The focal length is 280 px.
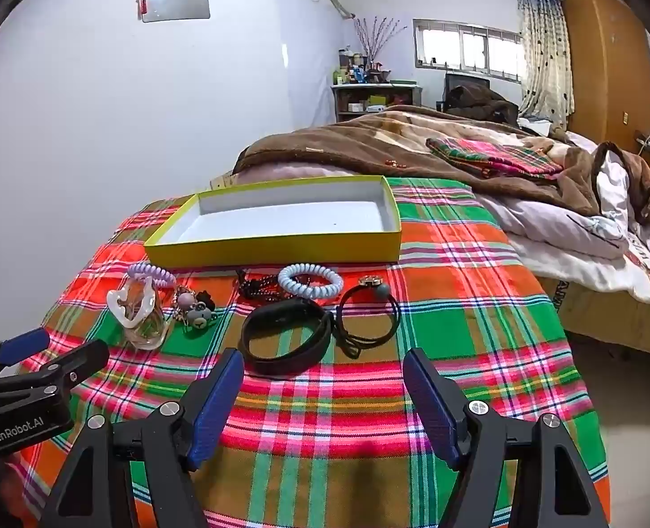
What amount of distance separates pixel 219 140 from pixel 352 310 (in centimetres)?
130.9

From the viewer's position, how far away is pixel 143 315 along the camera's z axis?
6.78 inches

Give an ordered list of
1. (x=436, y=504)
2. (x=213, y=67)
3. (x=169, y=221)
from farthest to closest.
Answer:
(x=213, y=67), (x=169, y=221), (x=436, y=504)

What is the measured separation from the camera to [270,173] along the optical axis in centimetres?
58.8

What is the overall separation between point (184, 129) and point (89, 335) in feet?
3.639

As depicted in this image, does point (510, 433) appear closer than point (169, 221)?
Yes

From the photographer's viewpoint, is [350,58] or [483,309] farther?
[350,58]

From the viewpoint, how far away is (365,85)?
6.435 ft

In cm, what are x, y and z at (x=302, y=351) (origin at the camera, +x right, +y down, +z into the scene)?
(-1.4, 5.6, 16.9)

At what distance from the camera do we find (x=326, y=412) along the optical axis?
14.4cm

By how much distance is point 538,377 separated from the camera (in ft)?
0.440

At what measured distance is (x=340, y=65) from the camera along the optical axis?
2.097 m

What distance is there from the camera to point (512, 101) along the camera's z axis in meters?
1.697

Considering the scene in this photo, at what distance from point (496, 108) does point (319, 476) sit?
98.50 inches

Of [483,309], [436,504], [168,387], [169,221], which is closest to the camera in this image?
[436,504]

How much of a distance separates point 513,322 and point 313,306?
0.161 meters

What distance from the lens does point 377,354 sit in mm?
176

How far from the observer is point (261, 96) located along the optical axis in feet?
4.519

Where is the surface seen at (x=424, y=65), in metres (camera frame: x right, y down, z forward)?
(0.924, -1.879, 1.961)

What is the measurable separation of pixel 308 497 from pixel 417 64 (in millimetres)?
2883

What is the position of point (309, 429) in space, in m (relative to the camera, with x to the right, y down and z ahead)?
(-0.008, 0.094, 0.136)

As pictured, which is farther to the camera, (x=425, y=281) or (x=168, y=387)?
(x=425, y=281)

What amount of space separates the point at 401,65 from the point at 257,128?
1669 millimetres
